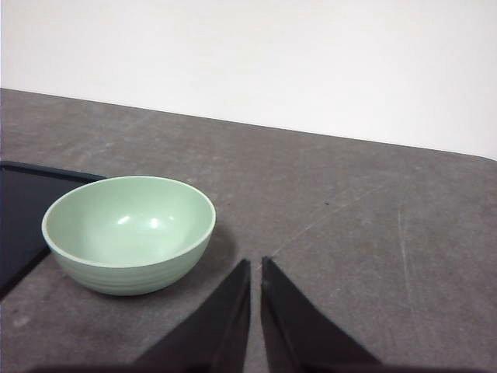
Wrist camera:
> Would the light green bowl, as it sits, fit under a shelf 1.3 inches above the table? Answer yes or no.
no
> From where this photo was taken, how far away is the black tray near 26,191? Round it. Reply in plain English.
That's 16 inches.
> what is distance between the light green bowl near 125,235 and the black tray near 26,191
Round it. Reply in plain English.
Close to 6 inches.
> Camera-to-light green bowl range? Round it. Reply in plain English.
Depth: 14 inches.
